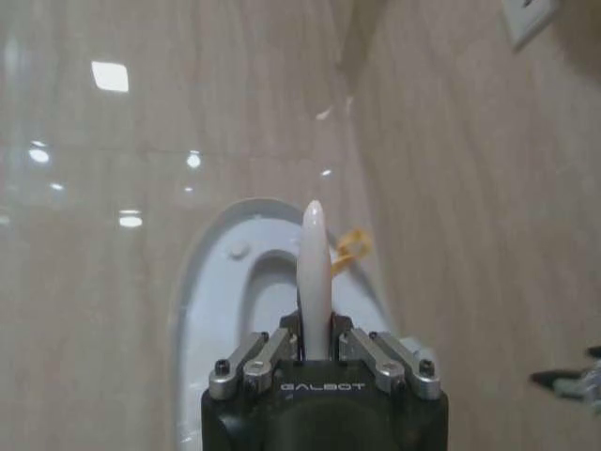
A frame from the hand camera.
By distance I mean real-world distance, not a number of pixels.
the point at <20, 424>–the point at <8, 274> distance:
8.4 inches.
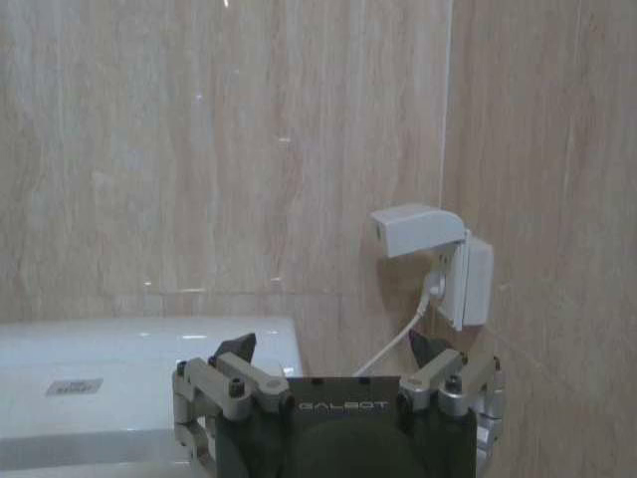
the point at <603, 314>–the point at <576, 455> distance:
4.5 inches.
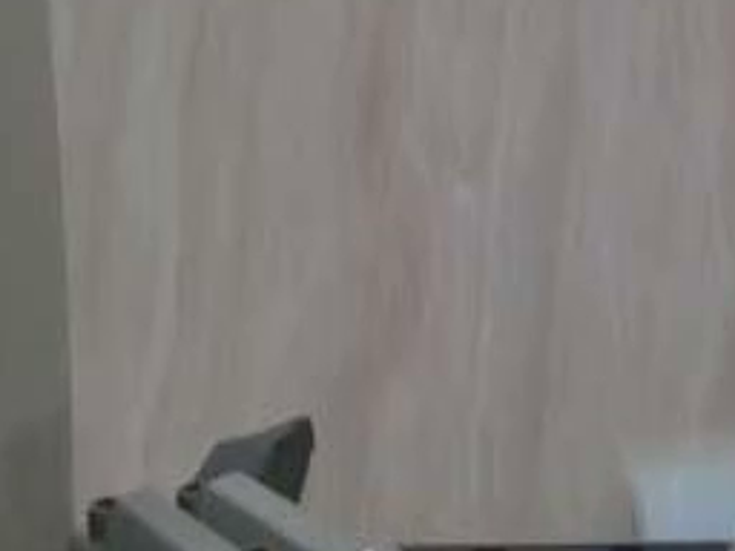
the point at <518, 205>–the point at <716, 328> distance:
4.0 inches.
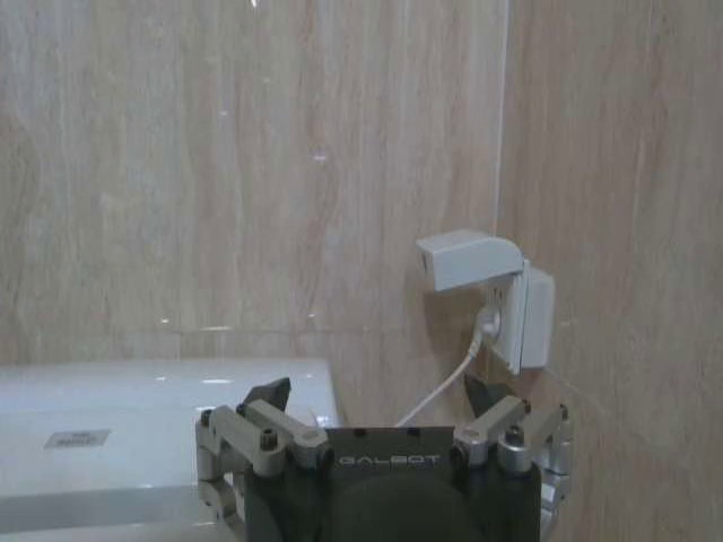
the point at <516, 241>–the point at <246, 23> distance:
16.9 inches.
